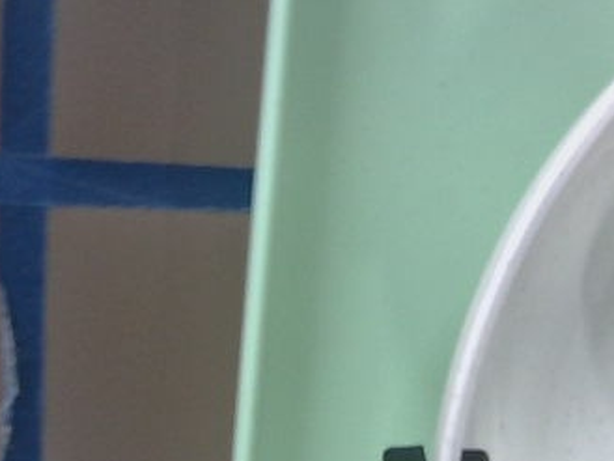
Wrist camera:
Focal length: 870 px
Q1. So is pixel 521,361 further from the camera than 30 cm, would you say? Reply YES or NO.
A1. NO.

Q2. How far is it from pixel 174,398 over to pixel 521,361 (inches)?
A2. Roughly 3.3 in.

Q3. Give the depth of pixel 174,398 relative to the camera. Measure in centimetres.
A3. Roughly 20.6 cm.

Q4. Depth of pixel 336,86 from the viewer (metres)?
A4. Roughly 0.211 m.

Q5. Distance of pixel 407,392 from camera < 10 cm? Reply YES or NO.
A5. NO.

